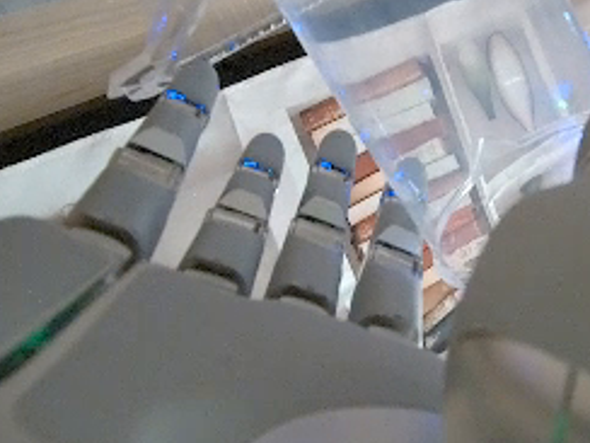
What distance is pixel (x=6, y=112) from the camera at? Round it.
16 in

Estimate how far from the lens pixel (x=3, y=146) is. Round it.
17 in

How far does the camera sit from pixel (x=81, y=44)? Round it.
13 in

